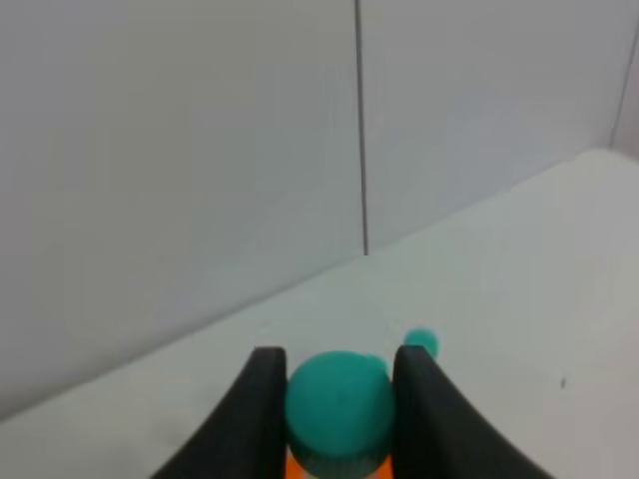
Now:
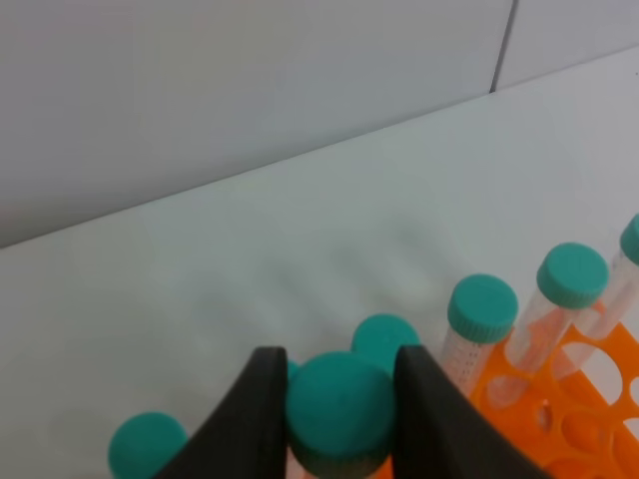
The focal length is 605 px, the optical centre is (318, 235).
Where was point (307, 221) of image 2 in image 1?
hidden
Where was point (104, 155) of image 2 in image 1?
[111, 359]
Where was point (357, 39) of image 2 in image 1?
[285, 253]
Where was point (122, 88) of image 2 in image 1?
[123, 313]
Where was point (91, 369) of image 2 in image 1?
out of view
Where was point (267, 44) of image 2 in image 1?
[221, 267]
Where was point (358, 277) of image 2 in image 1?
hidden
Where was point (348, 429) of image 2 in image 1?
moved
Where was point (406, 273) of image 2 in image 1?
hidden
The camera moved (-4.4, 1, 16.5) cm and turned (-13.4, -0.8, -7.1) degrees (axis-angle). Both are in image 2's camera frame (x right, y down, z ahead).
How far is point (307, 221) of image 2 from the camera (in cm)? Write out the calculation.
Same point in image 1: hidden, so can't triangulate
Depth by eye ≈ 41.3 cm
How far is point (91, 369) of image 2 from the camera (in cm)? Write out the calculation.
Same point in image 1: out of view, so can't triangulate
Depth by eye ≈ 33.5 cm
